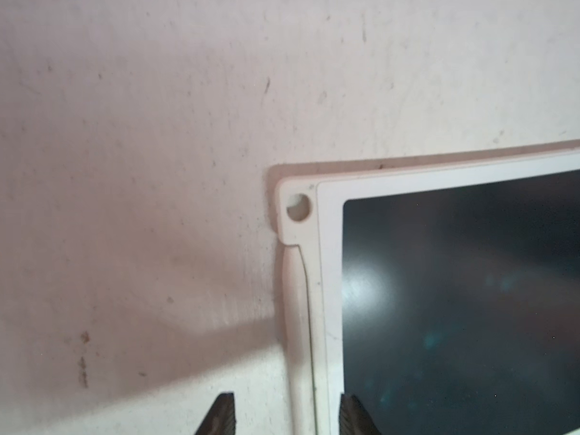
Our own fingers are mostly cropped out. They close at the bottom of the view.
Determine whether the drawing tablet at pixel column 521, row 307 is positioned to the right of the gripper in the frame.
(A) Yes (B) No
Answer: A
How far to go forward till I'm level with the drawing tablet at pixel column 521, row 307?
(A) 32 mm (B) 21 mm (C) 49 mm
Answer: C
